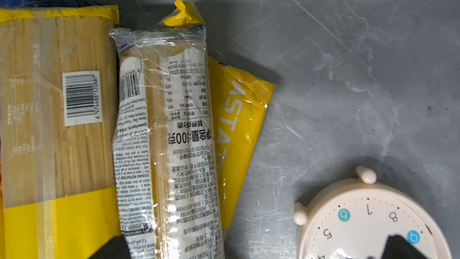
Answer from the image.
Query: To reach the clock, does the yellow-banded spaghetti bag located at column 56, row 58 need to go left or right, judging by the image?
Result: Right
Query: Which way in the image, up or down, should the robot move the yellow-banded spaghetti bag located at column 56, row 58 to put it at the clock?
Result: Down
